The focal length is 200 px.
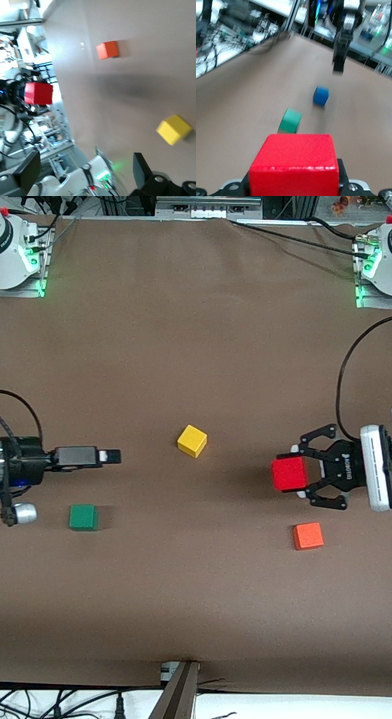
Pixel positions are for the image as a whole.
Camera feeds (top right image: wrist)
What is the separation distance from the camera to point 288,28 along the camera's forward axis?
1440 mm

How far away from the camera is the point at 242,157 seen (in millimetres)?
498

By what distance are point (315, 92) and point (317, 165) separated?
70.0 centimetres

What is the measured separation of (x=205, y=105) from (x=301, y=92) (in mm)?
375

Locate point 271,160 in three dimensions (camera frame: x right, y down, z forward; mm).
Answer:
(-14, 38, 128)

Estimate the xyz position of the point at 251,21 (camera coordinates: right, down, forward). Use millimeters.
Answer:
(-242, -444, 1183)

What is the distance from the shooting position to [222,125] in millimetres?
561

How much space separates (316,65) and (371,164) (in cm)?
66.0

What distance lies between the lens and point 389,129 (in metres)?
0.838

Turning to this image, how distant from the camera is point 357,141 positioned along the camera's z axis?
69.6 centimetres

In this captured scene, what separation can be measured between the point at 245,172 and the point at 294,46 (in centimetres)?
95.0

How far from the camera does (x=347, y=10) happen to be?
0.429m

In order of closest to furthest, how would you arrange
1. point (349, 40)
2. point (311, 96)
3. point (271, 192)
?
point (271, 192)
point (349, 40)
point (311, 96)

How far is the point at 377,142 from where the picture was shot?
2.393 ft

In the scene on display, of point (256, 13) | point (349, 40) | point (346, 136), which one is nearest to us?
point (349, 40)

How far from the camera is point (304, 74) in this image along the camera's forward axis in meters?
0.994

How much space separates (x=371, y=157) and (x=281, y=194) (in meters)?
0.605

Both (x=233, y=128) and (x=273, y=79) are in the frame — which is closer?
(x=233, y=128)

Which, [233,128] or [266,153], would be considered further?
[233,128]

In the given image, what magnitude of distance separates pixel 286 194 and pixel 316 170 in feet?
0.073

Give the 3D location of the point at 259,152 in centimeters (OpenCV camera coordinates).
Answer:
(-2.3, 3.6, 13.8)

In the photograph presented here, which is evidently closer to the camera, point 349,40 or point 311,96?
point 349,40

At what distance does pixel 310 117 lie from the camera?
72.2cm
